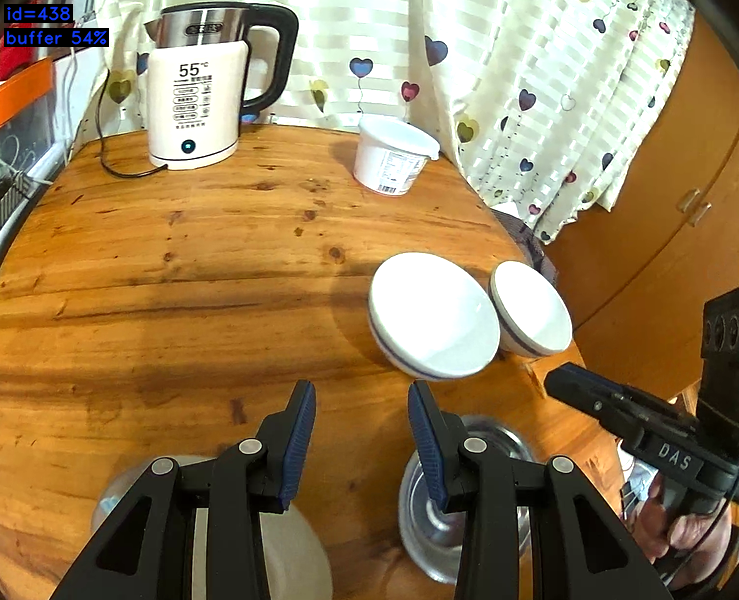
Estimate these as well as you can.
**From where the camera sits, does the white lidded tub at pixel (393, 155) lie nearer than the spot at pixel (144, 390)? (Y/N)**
N

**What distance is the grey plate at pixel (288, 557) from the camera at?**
120 mm

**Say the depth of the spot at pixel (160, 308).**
213 mm

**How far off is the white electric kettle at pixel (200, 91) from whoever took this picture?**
256 mm

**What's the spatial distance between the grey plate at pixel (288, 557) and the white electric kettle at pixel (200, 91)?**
452 mm

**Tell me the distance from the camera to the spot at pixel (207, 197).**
308 mm

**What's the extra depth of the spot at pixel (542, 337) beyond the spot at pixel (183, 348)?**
95 mm

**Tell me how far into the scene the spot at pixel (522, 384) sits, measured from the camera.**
286 mm

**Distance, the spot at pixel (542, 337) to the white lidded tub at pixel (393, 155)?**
285 mm

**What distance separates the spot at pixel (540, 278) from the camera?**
309 mm

